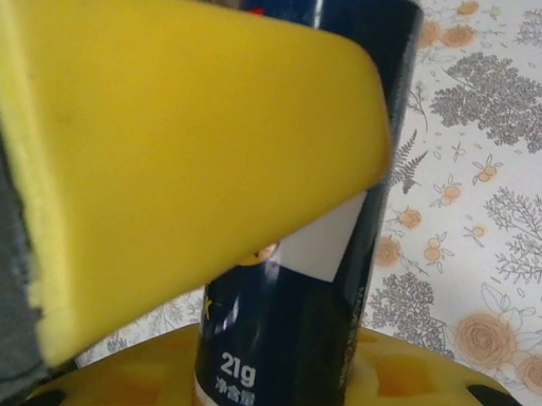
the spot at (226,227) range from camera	3.7 cm
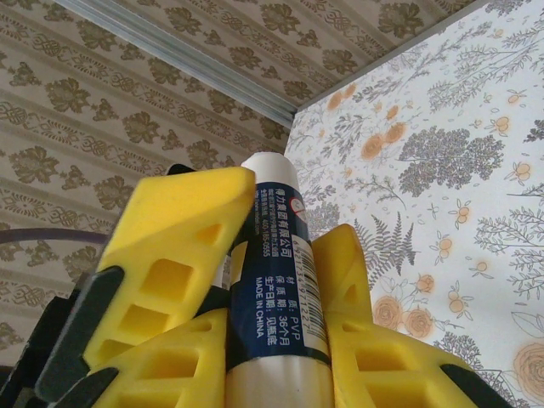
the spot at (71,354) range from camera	7.7 cm
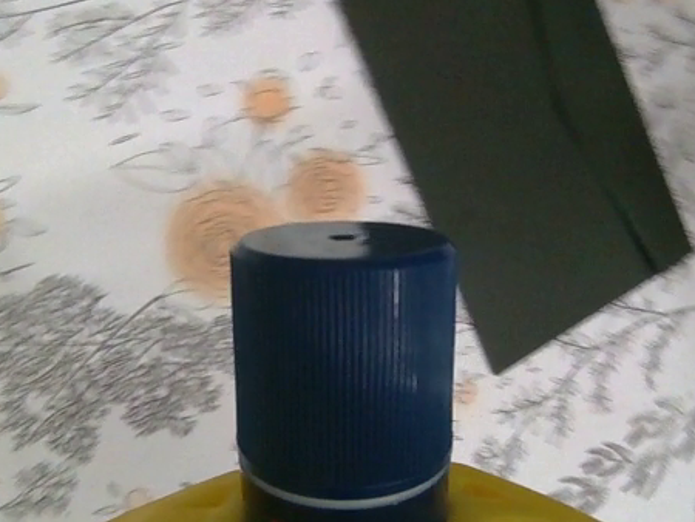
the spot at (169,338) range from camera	20.2 cm
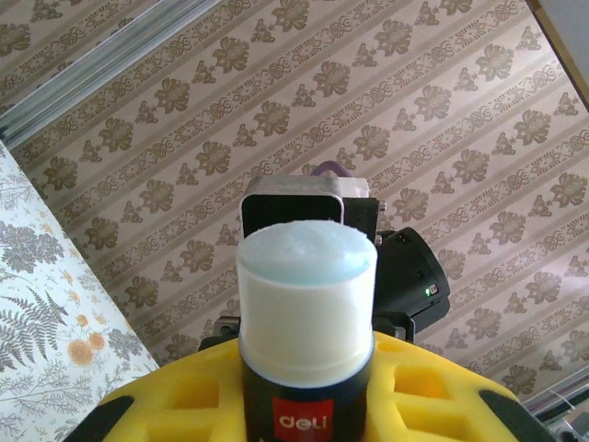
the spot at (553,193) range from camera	68.8 cm
